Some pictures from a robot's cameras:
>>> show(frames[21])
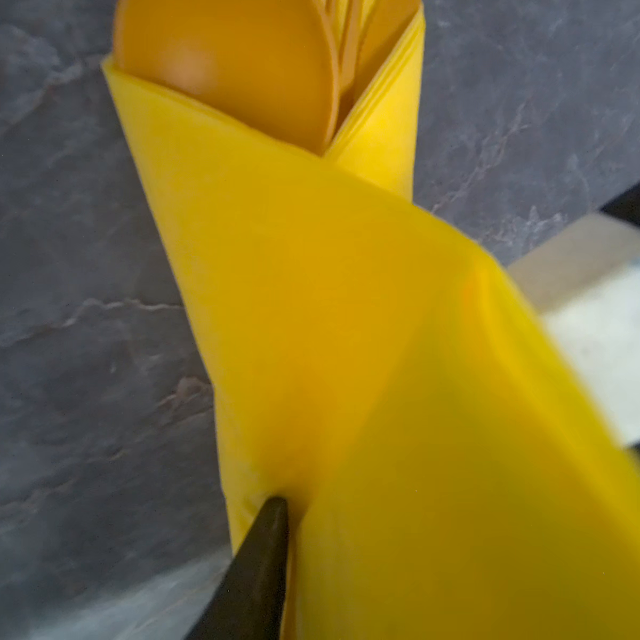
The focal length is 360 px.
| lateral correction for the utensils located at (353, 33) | Right by 0.3 inches. |
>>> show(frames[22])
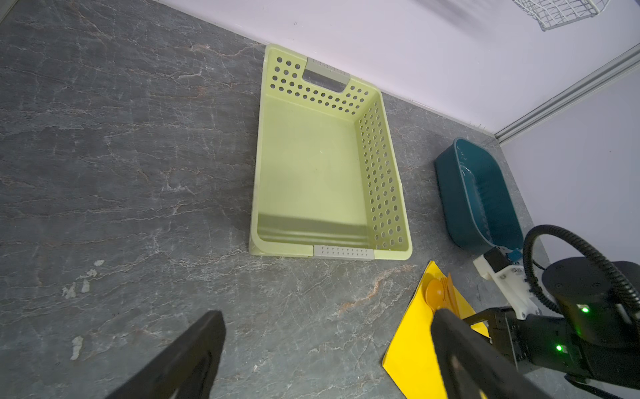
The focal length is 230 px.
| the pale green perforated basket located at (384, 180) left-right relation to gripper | Right. |
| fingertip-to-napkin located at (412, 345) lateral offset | Right by 5.3 inches. |
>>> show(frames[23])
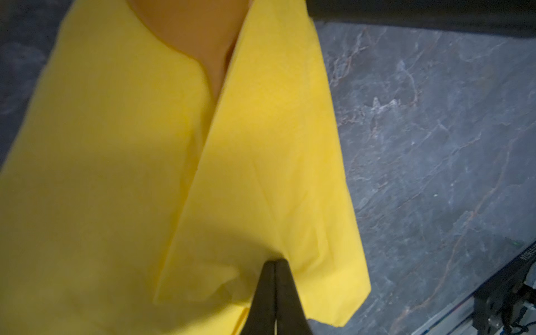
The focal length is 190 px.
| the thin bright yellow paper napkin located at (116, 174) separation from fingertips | 3.1 inches. |
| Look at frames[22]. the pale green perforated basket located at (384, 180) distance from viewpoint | 14.4 inches. |
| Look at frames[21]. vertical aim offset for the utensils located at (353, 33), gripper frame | Up by 4.1 inches. |
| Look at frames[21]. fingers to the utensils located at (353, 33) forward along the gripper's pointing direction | 1.6 inches. |
